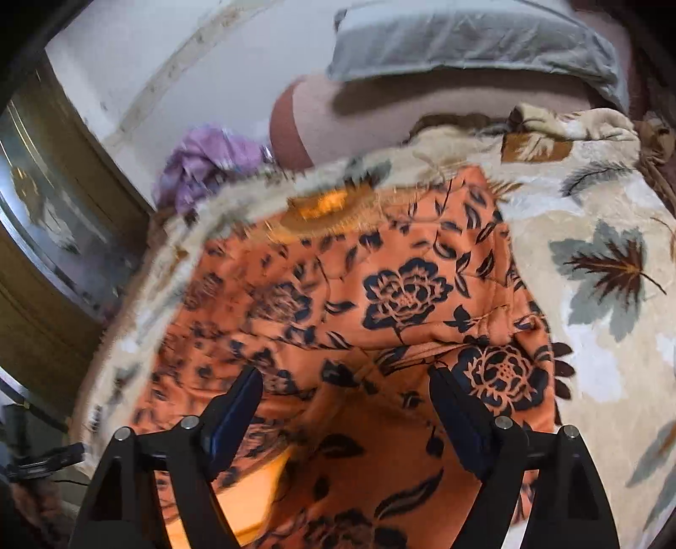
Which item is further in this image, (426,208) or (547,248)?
(426,208)

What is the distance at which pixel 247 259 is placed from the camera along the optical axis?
0.359m

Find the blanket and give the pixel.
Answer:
(599, 262)

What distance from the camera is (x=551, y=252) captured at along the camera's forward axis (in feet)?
0.624

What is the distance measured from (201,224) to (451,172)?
54.1cm

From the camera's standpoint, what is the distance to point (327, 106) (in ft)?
1.353

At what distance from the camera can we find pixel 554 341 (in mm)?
150

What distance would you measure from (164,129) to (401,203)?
105.3cm

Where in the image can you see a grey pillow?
(464, 38)

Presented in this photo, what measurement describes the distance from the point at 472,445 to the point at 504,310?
0.405 ft

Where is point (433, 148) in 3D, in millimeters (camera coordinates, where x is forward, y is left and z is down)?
(356, -148, -238)

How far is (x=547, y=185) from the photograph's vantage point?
0.235 metres

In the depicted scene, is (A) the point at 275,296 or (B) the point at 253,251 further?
(B) the point at 253,251

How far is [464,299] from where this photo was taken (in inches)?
7.54

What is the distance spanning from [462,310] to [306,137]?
0.464 meters

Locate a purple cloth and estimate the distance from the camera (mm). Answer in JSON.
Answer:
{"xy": [203, 160], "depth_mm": 494}

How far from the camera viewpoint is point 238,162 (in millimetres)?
508

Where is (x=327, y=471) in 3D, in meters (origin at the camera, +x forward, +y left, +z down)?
(0.148, 0.010, 0.119)

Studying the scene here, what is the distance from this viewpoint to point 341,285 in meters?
0.253

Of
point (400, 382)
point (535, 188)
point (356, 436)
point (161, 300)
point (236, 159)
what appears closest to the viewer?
point (356, 436)
